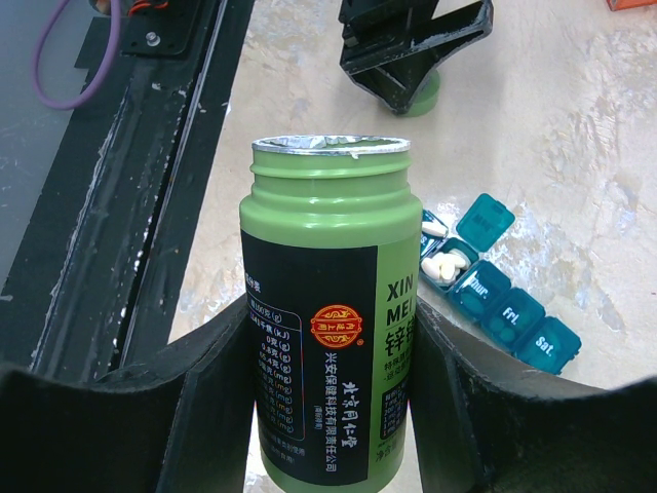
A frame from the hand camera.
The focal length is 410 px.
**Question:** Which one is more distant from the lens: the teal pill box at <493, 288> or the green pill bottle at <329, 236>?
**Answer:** My answer is the teal pill box.

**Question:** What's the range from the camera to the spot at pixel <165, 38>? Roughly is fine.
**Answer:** 40 cm or so.

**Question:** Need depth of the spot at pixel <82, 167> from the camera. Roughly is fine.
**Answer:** I'd say 37 cm.

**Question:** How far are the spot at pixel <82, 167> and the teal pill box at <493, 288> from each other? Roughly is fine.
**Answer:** Just about 37 cm.

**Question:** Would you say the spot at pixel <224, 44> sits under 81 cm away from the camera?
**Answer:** Yes

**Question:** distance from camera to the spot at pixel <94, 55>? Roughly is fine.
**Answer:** About 40 cm.

